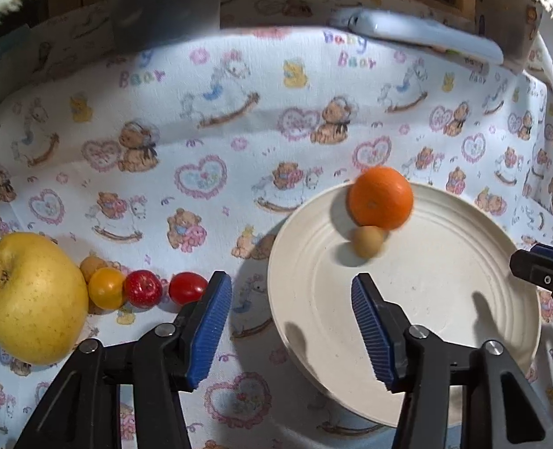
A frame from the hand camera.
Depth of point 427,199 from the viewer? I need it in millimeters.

It's 209 millimeters away.

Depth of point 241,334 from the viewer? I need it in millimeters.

It's 155 millimeters away.

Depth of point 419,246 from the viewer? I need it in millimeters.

It's 190 millimeters away.

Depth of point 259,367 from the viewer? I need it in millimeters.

It's 139 millimeters away.

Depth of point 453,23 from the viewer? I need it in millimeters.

It's 225 millimeters away.

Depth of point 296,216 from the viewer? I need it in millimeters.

It's 188 millimeters away.

